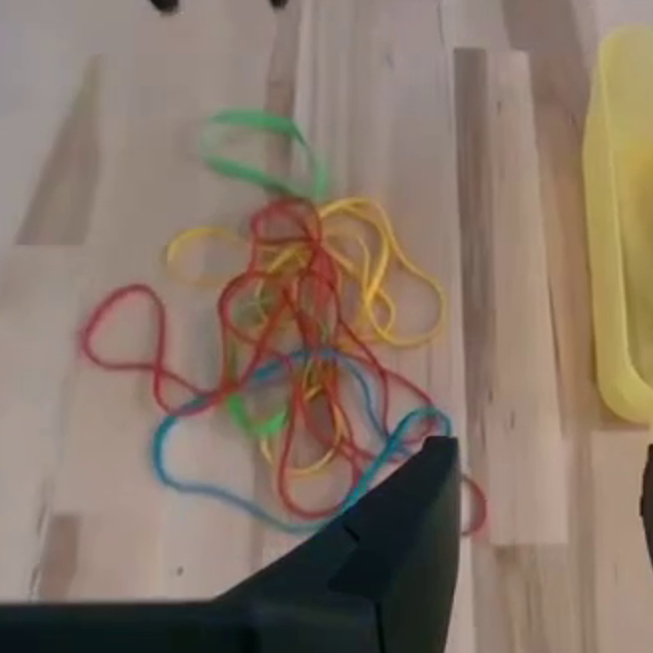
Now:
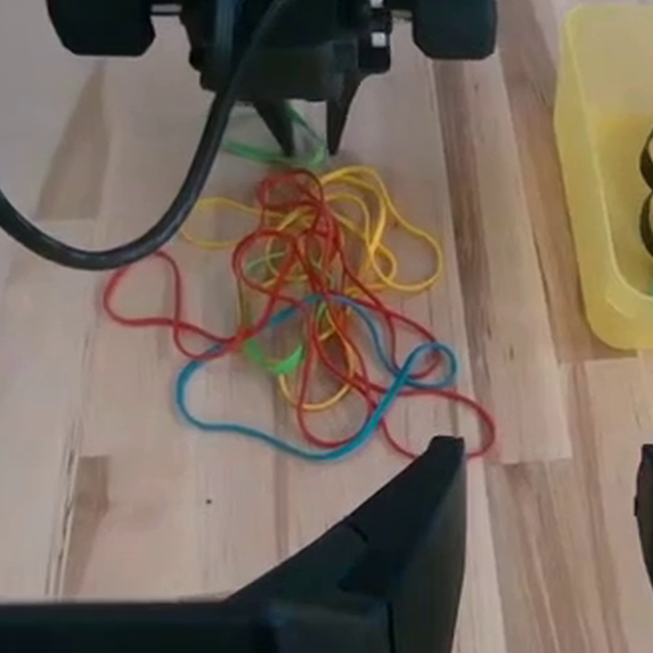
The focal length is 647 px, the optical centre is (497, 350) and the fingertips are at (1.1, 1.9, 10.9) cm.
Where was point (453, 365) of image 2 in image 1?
[448, 432]
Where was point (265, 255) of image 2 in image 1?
[255, 299]
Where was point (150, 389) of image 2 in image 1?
[127, 443]
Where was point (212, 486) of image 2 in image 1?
[184, 554]
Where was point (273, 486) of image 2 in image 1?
[248, 558]
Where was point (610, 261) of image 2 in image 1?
[623, 330]
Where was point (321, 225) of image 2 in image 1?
[316, 265]
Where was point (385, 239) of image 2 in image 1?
[385, 284]
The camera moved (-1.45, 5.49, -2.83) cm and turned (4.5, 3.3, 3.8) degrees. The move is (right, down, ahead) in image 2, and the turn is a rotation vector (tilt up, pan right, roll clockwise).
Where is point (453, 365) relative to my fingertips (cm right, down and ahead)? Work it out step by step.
Match in image 1: (448, 432)
Lens distortion: small
Corrected for the turn = (448, 432) rotated by (-4.5, -3.3, -3.8) degrees = (417, 489)
Disparity in y = 489 − 365 = 124 px
Pixels from centre = 489 − 350 = 139 px
Depth = (focal length × move down − pixels from centre × move ahead) ÷ disparity = (647 × 5.49 − 139 × (-2.83)) ÷ 124 = (3552.03 − (-393.37)) ÷ 124 = 3945.4 ÷ 124 = 31.8 cm
Right of the camera = (x − centre x) × depth ÷ focal length = (453 − 497) × 31.8 ÷ 647 = -2.2 cm
Down from the camera = (y − centre y) × depth ÷ focal length = (365 − 350) × 31.8 ÷ 647 = 0.7 cm
From the fingertips = (right, down, depth) − fingertips = (-2.2, 0.7, 31.8) − (1.1, 1.9, 10.9) = (-3.3, -1.2, 20.9) cm
Between the fingers? no
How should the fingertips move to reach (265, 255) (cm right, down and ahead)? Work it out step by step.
Match in image 1: (255, 299)
Lens distortion: small
Corrected for the turn = (255, 299) rotated by (-4.5, -3.3, -3.8) degrees = (211, 367)
Disparity in y = 367 − 255 = 112 px
Pixels from centre = 367 − 350 = 17 px
Depth = (focal length × move down − pixels from centre × move ahead) ÷ disparity = (647 × 5.49 − 17 × (-2.83)) ÷ 112 = (3552.03 − (-48.11)) ÷ 112 = 3600.14 ÷ 112 = 32.1 cm
Right of the camera = (x − centre x) × depth ÷ focal length = (265 − 497) × 32.1 ÷ 647 = -11.5 cm
Down from the camera = (y − centre y) × depth ÷ focal length = (255 − 350) × 32.1 ÷ 647 = -4.7 cm
From the fingertips = (right, down, depth) − fingertips = (-11.5, -4.7, 32.1) − (1.1, 1.9, 10.9) = (-12.6, -6.6, 21.2) cm
Between the fingers? no
